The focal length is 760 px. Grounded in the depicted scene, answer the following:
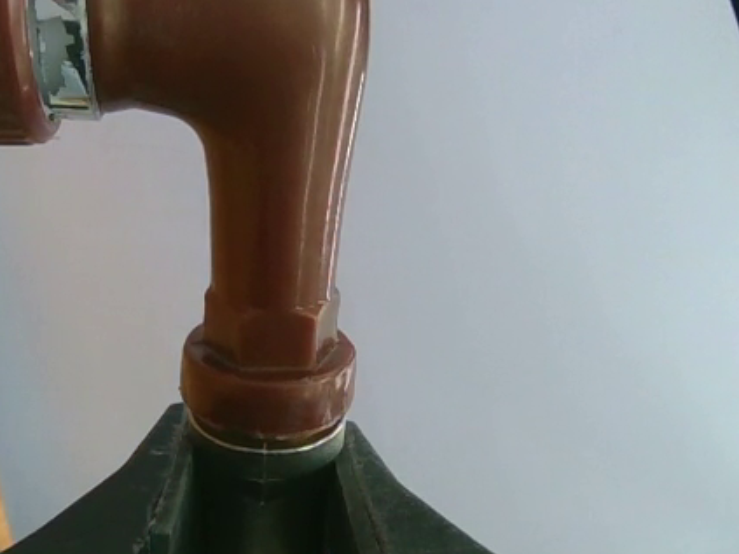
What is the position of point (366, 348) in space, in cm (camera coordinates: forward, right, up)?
(87.1, -0.7, -8.3)

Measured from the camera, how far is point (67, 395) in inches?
33.18

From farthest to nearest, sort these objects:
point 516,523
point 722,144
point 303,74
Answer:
1. point 722,144
2. point 516,523
3. point 303,74

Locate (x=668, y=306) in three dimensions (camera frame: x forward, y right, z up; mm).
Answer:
(898, 332, -36)

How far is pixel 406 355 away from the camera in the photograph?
87.3 centimetres

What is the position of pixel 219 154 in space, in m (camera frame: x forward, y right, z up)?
(0.097, -0.020, 0.016)

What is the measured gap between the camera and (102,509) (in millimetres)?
88

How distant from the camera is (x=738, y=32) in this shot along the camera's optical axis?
939 mm

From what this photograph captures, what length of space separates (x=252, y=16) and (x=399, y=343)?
2.605 feet

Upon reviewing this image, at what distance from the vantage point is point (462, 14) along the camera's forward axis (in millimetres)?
920

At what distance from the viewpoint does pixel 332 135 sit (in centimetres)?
9.8

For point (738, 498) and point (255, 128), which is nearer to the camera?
point (255, 128)

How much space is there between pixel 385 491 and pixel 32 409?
2.785 feet

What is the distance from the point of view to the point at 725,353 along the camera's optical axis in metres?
0.897

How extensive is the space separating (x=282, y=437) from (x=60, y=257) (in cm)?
83.3

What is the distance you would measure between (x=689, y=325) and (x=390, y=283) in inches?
13.32

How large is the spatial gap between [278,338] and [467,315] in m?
0.787

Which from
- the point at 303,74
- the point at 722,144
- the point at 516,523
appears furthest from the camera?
the point at 722,144

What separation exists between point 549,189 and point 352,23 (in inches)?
32.97

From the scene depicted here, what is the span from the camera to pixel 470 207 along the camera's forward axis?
2.940ft

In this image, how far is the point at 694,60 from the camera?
0.931 meters

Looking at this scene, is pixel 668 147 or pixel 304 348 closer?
pixel 304 348

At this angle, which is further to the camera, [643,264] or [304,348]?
[643,264]
